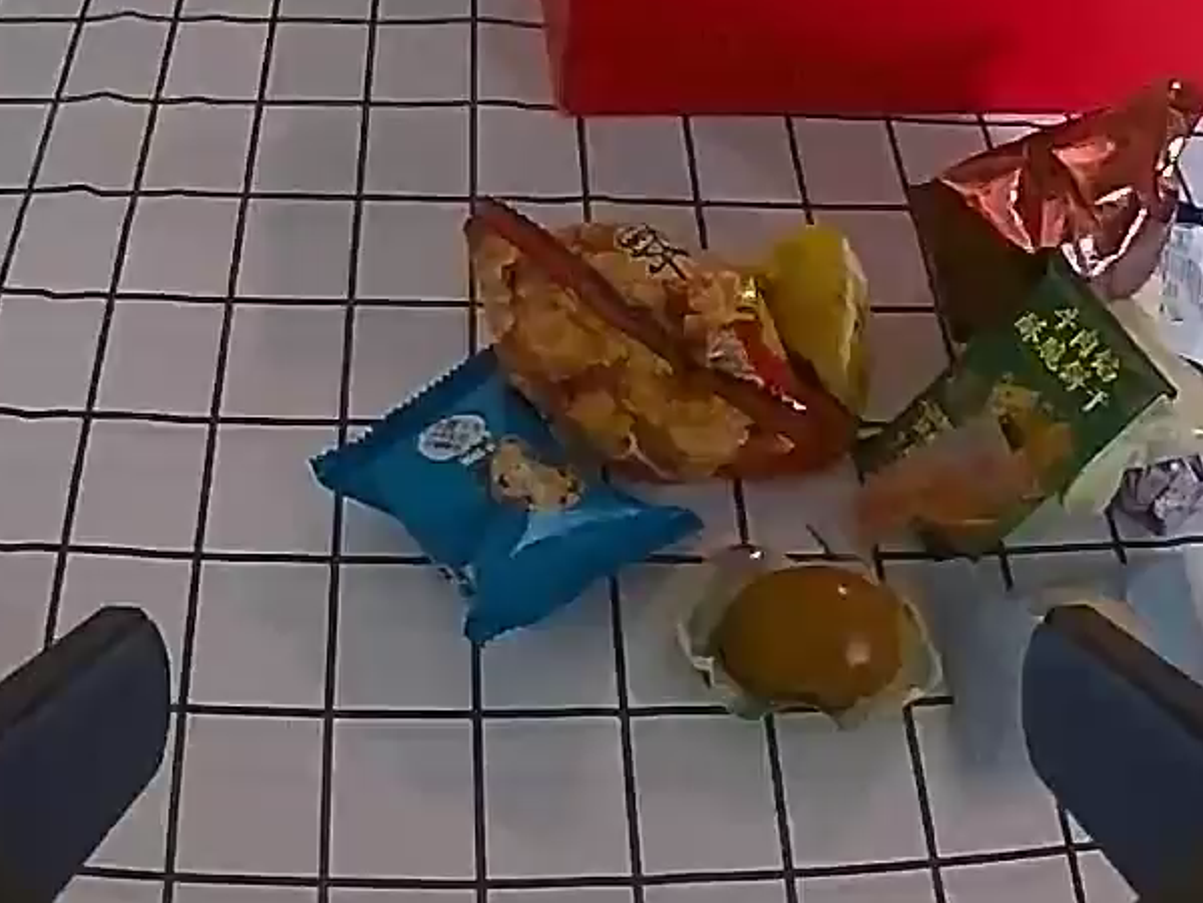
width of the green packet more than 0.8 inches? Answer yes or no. yes
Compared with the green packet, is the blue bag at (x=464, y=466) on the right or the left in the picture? left
